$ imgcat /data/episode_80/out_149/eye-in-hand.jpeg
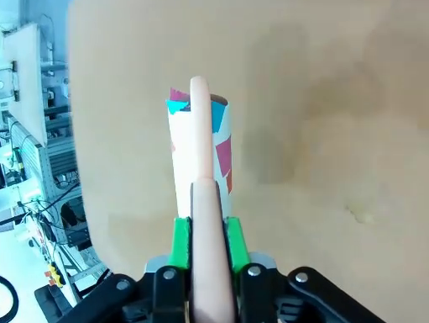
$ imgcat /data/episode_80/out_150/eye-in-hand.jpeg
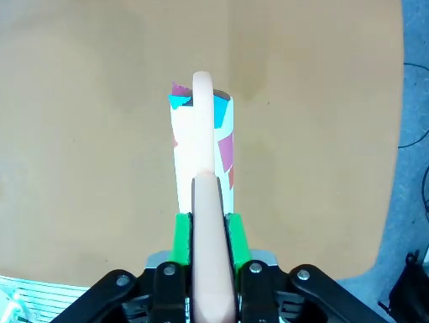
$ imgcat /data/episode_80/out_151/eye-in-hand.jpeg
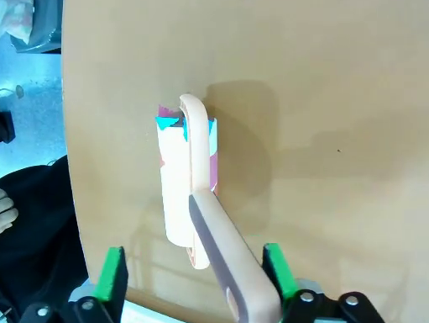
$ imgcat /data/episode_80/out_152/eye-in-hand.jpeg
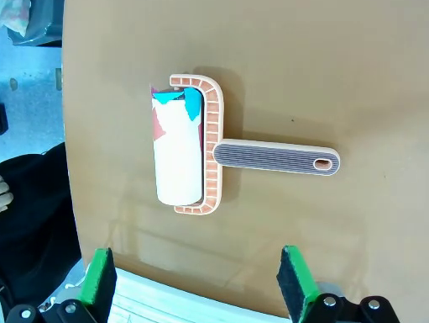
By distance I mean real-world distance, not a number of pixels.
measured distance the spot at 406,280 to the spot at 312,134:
21.4 cm
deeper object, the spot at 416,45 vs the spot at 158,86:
the spot at 158,86
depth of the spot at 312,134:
27.4 cm
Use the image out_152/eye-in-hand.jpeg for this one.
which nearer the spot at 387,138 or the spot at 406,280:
the spot at 387,138
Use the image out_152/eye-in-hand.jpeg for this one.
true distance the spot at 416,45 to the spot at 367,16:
5.1 cm
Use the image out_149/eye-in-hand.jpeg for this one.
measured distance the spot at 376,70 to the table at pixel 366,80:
1.1 cm
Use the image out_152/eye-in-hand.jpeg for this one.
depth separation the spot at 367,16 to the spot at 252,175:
9.3 cm
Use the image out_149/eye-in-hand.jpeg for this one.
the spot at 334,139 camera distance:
23.5 cm
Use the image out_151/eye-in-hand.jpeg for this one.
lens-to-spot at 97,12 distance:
26.5 cm
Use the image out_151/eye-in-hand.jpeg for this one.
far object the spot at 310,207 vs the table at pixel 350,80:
the spot at 310,207
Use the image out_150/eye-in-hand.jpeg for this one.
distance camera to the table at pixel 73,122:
40.9 cm
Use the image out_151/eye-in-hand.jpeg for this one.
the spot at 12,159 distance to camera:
126.2 cm
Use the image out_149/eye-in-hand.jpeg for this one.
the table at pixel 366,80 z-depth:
20.3 cm
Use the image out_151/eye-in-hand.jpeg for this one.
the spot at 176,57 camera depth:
25.4 cm
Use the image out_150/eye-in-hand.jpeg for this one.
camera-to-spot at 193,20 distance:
34.9 cm
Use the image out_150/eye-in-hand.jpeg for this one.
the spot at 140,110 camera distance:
39.8 cm
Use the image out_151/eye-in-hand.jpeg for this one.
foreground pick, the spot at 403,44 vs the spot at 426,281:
the spot at 403,44
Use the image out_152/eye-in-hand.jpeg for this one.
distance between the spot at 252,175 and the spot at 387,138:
13.9 cm
